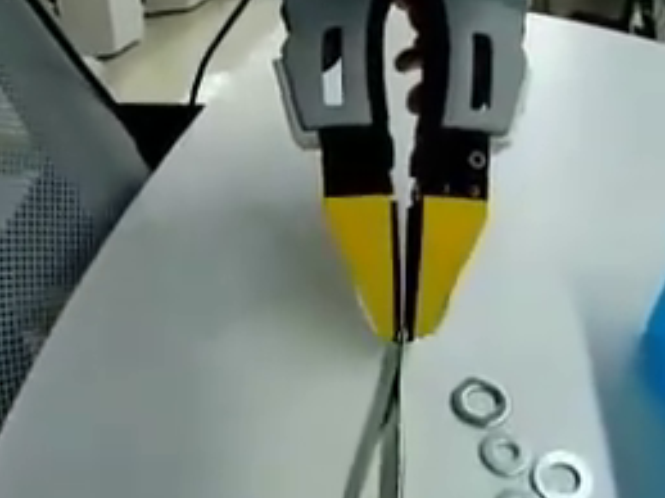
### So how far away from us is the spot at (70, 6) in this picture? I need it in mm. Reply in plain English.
The depth is 2819mm.

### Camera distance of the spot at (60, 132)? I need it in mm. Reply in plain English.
Looks like 247mm.

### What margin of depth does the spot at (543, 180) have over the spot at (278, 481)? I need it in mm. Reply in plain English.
Depth difference is 136mm.

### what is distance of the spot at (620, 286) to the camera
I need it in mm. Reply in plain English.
211mm, roughly.

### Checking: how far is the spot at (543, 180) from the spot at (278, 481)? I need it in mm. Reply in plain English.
Somewhere around 215mm.

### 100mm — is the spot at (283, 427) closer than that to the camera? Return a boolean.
False

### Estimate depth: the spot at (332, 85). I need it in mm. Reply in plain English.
The depth is 163mm.

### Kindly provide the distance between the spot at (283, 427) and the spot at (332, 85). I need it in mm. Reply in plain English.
Straight line: 106mm.

